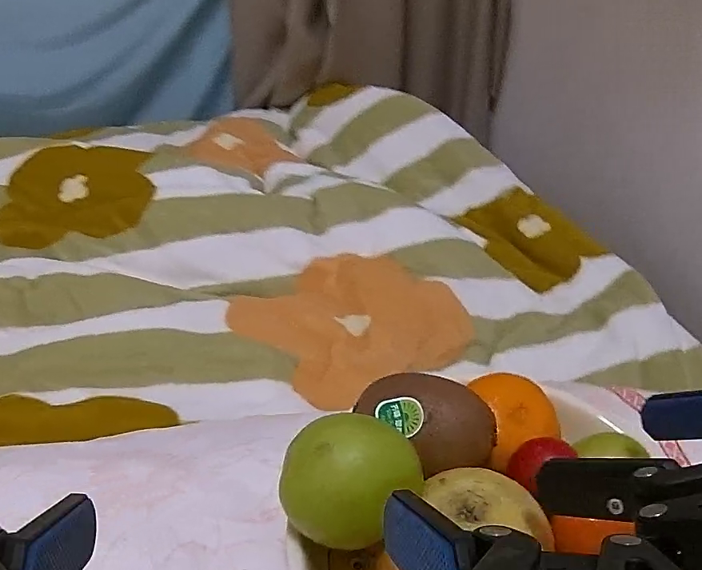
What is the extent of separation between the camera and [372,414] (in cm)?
25.0

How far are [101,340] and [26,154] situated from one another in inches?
18.89

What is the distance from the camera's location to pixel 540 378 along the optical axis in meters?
0.638

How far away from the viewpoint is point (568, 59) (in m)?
1.141

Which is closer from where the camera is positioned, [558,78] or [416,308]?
[416,308]

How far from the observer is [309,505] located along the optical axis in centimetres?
20.7

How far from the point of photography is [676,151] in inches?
36.65

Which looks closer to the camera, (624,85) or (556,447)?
(556,447)

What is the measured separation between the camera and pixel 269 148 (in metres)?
1.089

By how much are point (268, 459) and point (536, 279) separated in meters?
0.604

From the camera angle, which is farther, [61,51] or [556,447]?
[61,51]

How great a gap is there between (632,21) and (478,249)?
588mm

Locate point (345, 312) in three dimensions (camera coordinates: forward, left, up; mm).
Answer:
(699, 6, -33)

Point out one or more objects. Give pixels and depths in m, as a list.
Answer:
- bowl (580, 408): 0.303 m
- green apple (349, 480): 0.207 m
- kiwi (428, 425): 0.241 m
- pink patterned cloth (129, 516): 0.251 m

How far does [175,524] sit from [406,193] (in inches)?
32.58

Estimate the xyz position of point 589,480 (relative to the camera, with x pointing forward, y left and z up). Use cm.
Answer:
(16.2, -7.4, -5.5)

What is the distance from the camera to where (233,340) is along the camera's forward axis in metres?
0.630

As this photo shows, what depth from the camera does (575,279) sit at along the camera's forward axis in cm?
78.2
